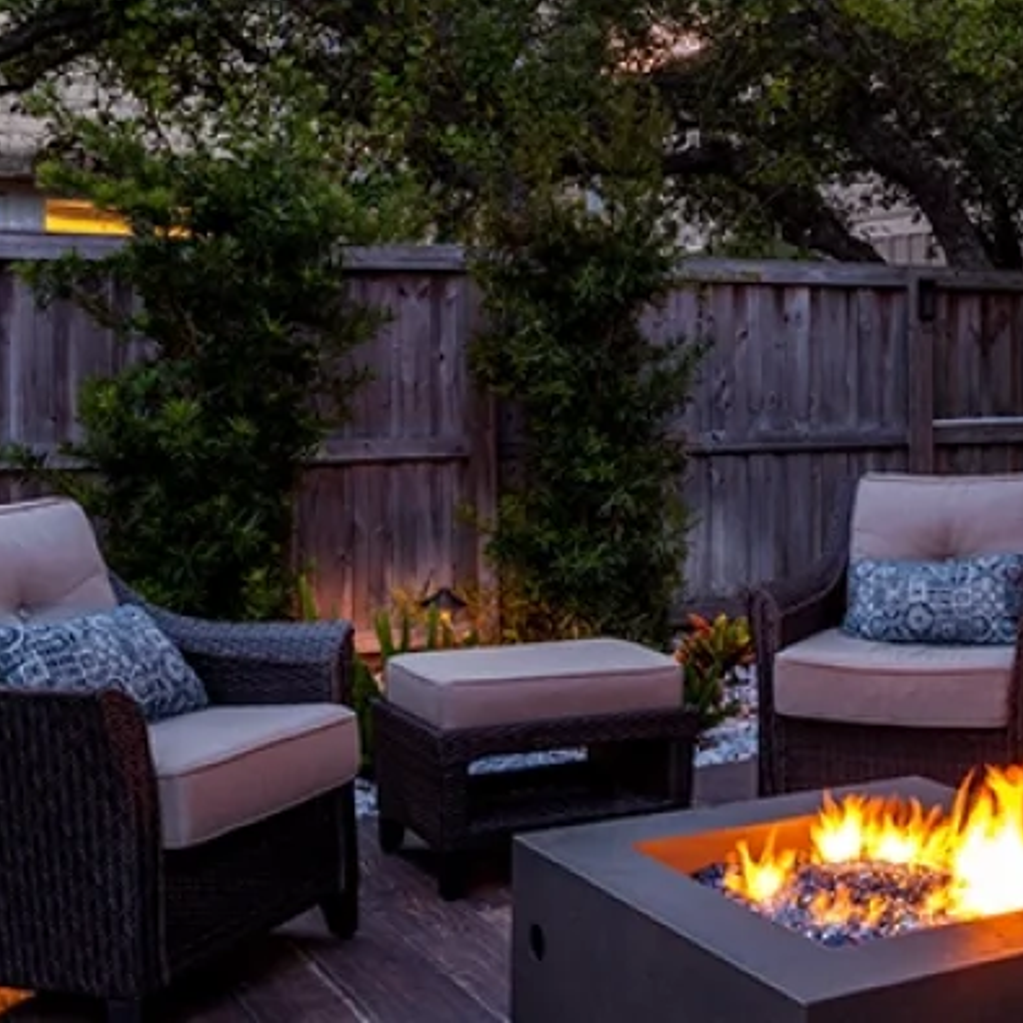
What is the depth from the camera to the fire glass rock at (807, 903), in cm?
252.7
